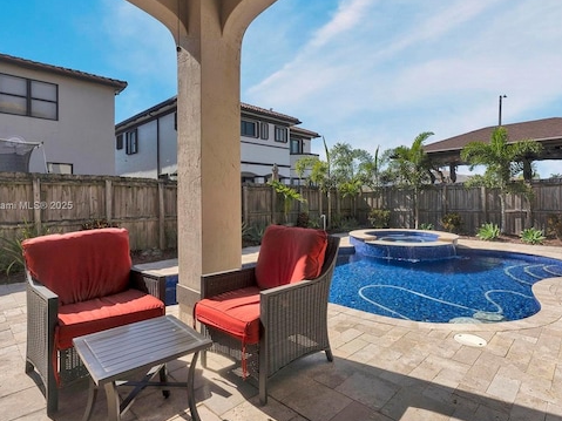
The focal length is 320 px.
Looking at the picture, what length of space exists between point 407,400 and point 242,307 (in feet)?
4.67

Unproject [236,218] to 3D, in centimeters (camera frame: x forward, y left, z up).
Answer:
(388, 53, -9)

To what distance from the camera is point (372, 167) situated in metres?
14.6

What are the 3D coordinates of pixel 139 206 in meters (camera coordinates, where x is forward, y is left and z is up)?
(8.80, 3.81, 0.11)

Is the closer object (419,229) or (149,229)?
(149,229)

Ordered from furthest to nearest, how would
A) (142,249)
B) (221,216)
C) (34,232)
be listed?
(142,249)
(34,232)
(221,216)

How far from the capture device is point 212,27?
3.62 metres

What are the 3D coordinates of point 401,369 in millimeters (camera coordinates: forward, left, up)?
(2716, -1058, -1384)

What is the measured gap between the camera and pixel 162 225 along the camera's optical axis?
9132 millimetres

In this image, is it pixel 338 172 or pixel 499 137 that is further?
pixel 338 172

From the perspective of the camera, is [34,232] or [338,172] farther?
[338,172]

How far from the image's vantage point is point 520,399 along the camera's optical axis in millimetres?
2266

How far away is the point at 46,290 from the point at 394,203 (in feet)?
45.6

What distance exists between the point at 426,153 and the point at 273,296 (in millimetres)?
13443

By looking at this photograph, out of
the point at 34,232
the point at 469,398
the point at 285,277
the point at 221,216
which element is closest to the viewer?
the point at 469,398

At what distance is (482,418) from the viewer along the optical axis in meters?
2.08

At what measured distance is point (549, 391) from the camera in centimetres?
235

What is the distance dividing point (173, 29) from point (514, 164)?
37.7ft

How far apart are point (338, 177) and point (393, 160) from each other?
269 cm

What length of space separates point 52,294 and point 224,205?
1.81 m

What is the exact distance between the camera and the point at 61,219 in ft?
25.0

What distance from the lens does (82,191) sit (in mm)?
7922

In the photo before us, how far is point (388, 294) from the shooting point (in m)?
5.83
